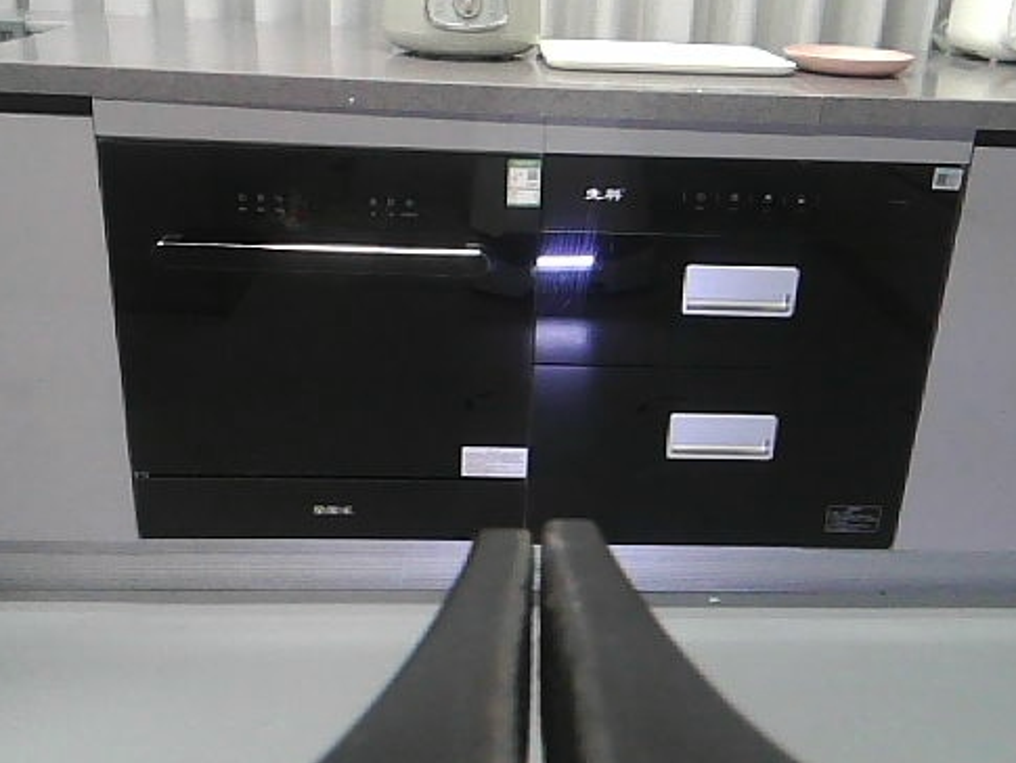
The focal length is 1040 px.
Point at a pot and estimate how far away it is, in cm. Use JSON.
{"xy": [472, 9], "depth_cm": 160.6}
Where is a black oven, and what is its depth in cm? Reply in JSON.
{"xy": [327, 302], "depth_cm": 145.2}
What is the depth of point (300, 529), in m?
1.600
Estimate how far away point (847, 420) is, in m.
1.614
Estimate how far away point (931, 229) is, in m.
1.489
